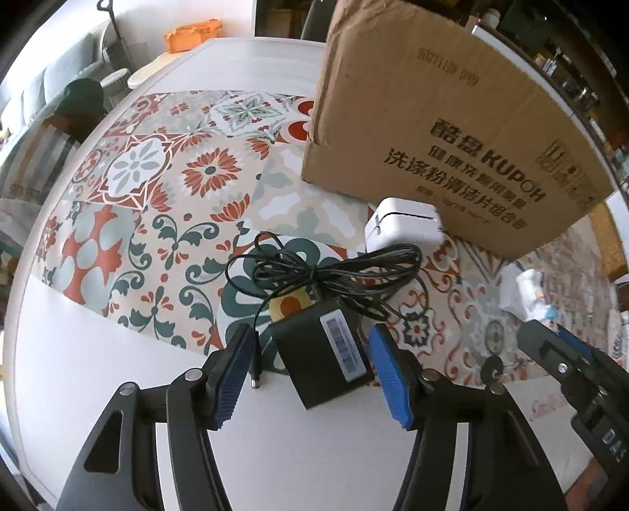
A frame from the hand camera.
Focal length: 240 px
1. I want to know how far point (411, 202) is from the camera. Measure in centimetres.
Around 14 cm.
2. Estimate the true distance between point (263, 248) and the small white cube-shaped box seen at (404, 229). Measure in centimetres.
I get 9 cm.
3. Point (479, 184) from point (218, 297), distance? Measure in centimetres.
Around 19 cm, point to point.
